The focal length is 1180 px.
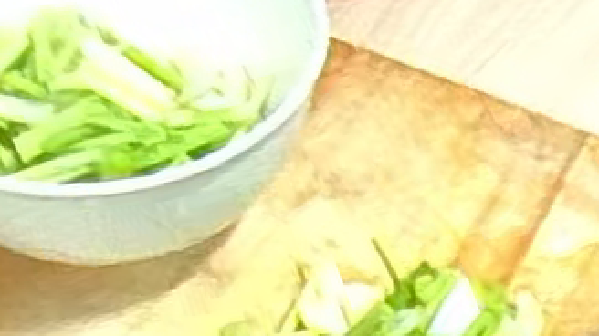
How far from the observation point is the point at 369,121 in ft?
1.60

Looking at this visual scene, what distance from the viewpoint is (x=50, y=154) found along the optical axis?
40.8 cm

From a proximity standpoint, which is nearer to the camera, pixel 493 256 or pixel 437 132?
pixel 493 256

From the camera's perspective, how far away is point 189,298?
42.8 cm

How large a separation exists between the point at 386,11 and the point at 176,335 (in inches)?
8.64

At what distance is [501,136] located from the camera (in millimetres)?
481

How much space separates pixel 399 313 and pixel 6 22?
7.72 inches

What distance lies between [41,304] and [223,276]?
0.07 meters

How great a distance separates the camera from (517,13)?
58.0cm

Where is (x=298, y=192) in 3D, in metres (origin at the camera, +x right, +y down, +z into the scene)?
(0.000, 0.010, 0.458)

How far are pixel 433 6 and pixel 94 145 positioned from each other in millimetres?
229

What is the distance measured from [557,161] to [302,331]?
136 mm

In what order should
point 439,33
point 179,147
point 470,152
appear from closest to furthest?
point 179,147 < point 470,152 < point 439,33

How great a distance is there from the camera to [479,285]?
42.6 cm

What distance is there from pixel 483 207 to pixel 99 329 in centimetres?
15.3

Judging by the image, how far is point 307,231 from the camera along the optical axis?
0.45 meters

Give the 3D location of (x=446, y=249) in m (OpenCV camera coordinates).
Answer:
(0.055, 0.031, 0.444)

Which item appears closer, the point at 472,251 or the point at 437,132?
the point at 472,251

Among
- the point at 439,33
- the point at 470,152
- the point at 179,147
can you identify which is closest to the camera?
the point at 179,147

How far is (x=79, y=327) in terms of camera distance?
0.42 metres

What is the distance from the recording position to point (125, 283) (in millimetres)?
428

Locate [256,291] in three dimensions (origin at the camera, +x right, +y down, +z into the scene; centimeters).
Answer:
(-1.6, 4.5, 43.1)
